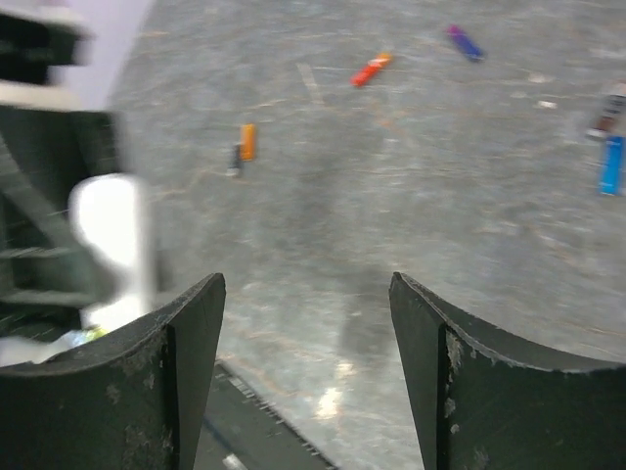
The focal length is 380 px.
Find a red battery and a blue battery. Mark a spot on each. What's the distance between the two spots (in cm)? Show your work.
Red battery: at (375, 66), depth ≈ 37.7 cm
Blue battery: at (609, 178), depth ≈ 26.8 cm
Difference across the image ≈ 19.6 cm
Depth difference = 37.7 - 26.8 = 10.9 cm
Straight-line distance = sqrt(difference across the image^2 + depth difference^2) = sqrt(19.6^2 + 10.9^2) = 22.4 cm
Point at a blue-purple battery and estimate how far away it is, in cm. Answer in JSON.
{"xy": [474, 54], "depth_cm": 33.1}
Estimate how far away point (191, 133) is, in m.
0.500
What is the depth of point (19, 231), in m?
0.201
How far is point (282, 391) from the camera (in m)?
0.368
